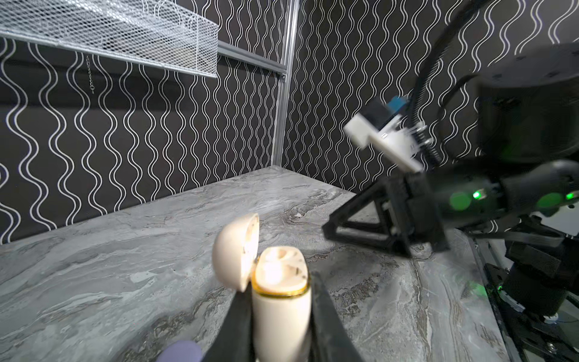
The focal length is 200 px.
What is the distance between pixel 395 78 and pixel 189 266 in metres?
0.75

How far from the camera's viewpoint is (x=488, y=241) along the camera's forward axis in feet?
1.80

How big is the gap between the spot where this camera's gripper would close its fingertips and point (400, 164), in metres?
0.18

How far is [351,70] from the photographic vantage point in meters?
0.74

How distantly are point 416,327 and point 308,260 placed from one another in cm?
18.6

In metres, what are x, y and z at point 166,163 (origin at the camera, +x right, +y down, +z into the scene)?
(-0.338, -0.017, 0.578)

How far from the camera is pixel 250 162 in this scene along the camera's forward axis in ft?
2.85

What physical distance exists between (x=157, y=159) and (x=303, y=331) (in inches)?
23.98

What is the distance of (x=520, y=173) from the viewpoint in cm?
16.6

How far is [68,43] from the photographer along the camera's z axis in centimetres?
28.5

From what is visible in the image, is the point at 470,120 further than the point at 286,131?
No

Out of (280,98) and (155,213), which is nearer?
(155,213)

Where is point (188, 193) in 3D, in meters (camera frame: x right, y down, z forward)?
(-0.280, 0.066, 0.588)

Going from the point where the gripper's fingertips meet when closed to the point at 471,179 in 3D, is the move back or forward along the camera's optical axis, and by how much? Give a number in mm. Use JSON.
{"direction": "forward", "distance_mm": 84}

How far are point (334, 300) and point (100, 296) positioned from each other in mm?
343

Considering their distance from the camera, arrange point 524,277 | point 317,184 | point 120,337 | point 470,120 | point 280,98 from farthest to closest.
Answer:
point 280,98 > point 317,184 > point 470,120 > point 524,277 > point 120,337

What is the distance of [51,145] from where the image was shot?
1.281ft

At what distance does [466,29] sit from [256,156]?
0.77m

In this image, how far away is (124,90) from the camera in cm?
46.5

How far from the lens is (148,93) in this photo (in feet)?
1.66

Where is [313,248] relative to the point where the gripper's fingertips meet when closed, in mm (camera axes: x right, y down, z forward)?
(63, 109, 344)

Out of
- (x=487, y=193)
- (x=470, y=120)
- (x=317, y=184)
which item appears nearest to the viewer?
(x=487, y=193)

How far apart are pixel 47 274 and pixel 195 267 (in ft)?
0.68

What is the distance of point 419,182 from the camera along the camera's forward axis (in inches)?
6.62

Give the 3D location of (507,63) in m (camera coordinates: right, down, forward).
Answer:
(0.178, -0.078, 0.161)

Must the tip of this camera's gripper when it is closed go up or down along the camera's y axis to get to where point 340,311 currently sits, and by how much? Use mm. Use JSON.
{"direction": "down", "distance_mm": 153}
